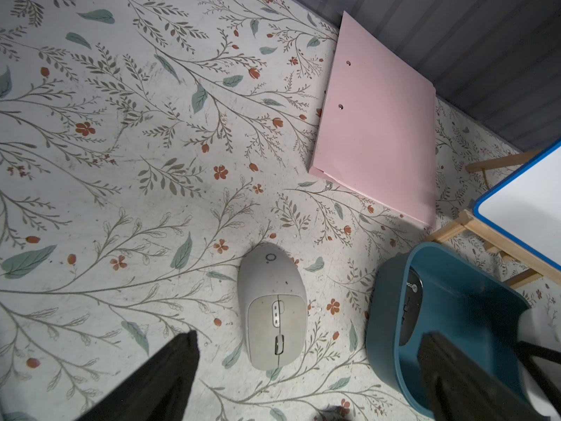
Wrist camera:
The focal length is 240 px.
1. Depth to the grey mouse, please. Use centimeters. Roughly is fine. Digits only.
22
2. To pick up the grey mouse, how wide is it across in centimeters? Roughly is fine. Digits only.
6
